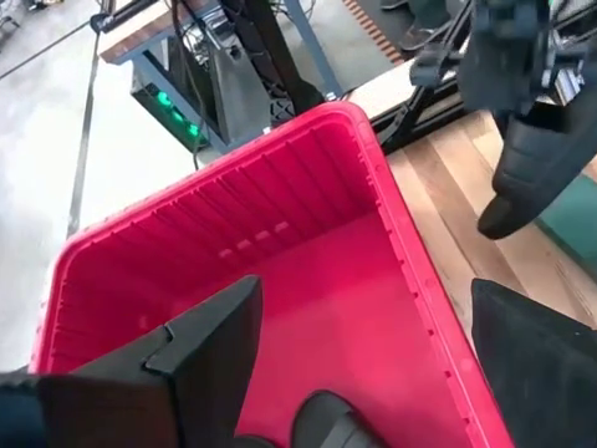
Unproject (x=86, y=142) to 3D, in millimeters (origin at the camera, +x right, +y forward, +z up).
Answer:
(-1485, 2986, 574)

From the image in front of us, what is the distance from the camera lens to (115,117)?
299.0cm

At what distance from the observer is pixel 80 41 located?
4.091 metres

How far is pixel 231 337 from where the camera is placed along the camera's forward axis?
0.081 metres

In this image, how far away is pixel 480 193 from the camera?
538mm

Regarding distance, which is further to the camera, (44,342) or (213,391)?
(44,342)

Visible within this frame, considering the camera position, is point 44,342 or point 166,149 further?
point 166,149

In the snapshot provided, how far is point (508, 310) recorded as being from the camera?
0.269 feet

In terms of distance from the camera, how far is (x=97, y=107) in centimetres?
318.5

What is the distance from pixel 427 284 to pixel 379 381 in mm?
223

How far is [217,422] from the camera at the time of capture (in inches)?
2.98

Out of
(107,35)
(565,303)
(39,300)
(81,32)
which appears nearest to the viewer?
(565,303)

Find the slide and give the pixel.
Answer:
(546, 163)

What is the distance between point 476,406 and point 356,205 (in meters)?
0.363

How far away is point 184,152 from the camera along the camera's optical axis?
241.0 centimetres

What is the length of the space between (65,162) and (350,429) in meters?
3.122

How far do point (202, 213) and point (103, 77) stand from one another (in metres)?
3.427

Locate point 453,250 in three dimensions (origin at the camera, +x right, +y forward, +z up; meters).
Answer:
(0.206, 0.517, -0.035)
